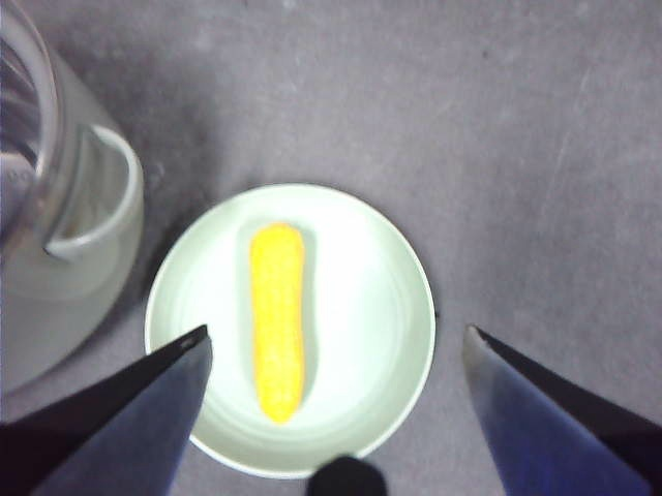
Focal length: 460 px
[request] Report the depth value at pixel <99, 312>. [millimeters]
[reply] ~309 millimeters
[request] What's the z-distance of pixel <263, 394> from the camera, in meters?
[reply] ~0.304 meters
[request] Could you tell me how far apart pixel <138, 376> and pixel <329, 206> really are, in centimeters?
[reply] ~27.2 centimeters
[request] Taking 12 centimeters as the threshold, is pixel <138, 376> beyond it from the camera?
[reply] no
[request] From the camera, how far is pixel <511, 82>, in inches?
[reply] ~16.7 inches
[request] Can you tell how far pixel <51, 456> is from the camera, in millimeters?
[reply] ~66 millimeters
